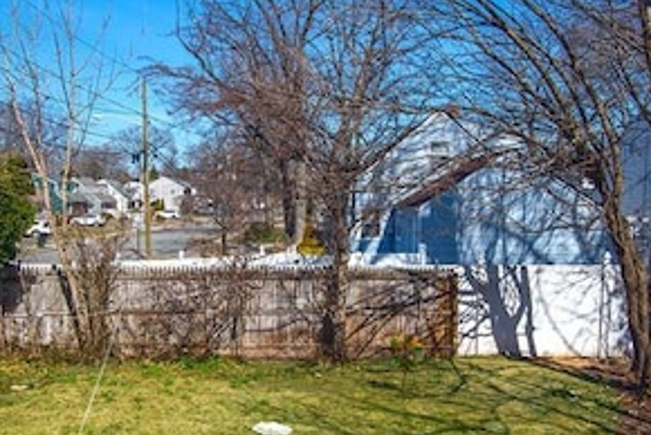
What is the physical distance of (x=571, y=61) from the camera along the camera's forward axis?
29.3ft

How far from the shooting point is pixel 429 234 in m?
17.9

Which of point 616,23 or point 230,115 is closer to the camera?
point 616,23

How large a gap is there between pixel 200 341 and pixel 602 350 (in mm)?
6579

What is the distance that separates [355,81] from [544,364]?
5593 mm

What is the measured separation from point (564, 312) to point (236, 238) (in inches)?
782

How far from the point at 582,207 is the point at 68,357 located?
10.8m

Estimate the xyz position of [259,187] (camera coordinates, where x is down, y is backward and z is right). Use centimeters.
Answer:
(-132, -3355, -302)

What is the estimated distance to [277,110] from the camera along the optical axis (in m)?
11.4

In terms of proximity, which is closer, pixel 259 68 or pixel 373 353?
pixel 373 353

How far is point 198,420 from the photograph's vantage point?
843 centimetres

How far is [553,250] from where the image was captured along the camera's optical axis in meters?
16.4

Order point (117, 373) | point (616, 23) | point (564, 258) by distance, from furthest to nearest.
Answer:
point (564, 258), point (117, 373), point (616, 23)

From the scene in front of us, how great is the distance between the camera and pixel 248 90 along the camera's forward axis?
40.0ft

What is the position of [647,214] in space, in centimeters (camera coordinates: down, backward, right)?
(-4, -1548, 658)

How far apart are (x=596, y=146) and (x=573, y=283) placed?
3543 mm

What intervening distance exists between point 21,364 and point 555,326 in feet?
28.0

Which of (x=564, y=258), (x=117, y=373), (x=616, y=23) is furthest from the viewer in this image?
(x=564, y=258)

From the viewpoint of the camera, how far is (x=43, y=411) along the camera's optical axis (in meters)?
8.66

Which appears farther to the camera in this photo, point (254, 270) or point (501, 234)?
point (501, 234)

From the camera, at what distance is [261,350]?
39.1 ft

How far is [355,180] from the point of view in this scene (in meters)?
11.9

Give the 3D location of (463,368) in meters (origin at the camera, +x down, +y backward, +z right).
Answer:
(2.33, -11.29, 2.10)
